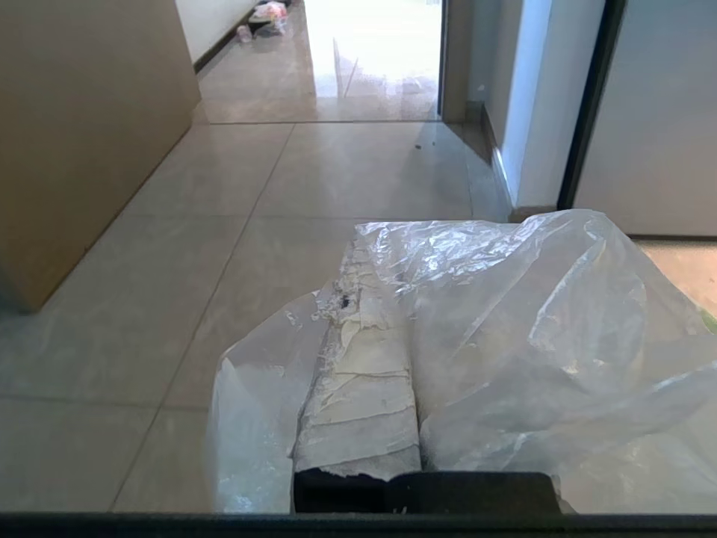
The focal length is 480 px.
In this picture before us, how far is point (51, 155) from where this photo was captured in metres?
1.126

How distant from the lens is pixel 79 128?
1.217 m

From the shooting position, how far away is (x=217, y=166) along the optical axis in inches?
62.24

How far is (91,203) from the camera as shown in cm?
126.5

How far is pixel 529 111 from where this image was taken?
3.528 feet

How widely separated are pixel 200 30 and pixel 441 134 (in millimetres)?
1454

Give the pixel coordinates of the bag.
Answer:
(547,358)

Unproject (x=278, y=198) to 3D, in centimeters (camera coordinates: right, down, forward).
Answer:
(-23.4, -20.5, 140.6)

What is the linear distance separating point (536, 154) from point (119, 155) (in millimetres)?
1131

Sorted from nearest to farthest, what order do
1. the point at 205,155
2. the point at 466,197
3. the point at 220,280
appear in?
the point at 220,280 → the point at 466,197 → the point at 205,155

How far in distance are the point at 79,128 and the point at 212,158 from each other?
0.458 meters

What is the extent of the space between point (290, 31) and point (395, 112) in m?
1.307

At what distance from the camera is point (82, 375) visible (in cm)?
95.2

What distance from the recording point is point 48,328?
1.057 metres

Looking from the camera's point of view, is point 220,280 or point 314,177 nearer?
point 220,280

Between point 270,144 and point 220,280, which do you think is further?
point 270,144

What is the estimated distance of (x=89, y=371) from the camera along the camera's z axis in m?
0.958

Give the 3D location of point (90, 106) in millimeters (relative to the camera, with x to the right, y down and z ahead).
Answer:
(-708, -429, 1262)
